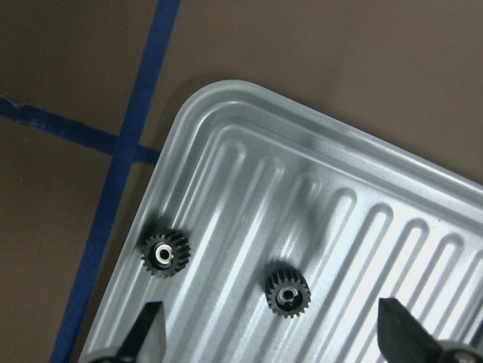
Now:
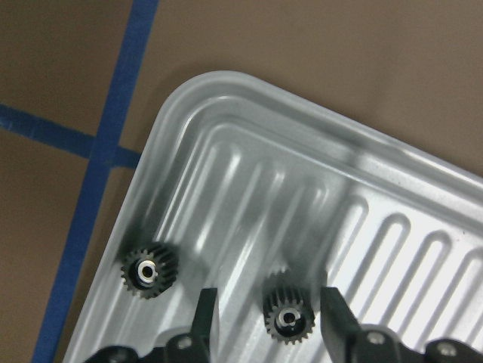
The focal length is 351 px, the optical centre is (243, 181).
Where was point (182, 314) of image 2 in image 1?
[193, 294]
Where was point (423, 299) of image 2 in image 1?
[405, 278]
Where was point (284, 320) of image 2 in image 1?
[284, 296]
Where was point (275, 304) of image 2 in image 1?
[276, 282]
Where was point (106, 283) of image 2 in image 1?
[127, 265]
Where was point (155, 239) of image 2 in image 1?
[171, 226]
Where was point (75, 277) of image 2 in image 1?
[99, 260]
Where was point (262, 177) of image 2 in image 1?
[264, 172]
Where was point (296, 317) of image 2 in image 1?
[294, 294]
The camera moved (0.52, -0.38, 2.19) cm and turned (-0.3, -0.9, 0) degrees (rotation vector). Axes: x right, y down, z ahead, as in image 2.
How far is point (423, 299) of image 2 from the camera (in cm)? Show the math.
Same point in image 1: (405, 278)
Lens distortion: small
Without the rotation = (405, 278) rotated by (0.3, 0.9, 0) degrees = (411, 277)
Parallax in y = 277 - 299 = -22 px
Pixels from centre = 277 - 181 = 96 px
Depth = (focal length * move down - pixels from centre * move ahead) / parallax = (351 * (-0.38) - 96 * 2.19) / (-22) = (-133.38 - 210.24) / (-22) = -343.62 / (-22) = 15.6 cm
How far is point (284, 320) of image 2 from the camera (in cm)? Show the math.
Same point in image 1: (284, 296)
Lens distortion: small
Without the rotation = (284, 296) rotated by (0.3, 0.9, 0) degrees = (290, 294)
Parallax in y = 294 - 320 = -26 px
Pixels from centre = 294 - 181 = 113 px
Depth = (focal length * move down - pixels from centre * move ahead) / parallax = (351 * (-0.38) - 113 * 2.19) / (-26) = (-133.38 - 247.47) / (-26) = -380.85 / (-26) = 14.6 cm
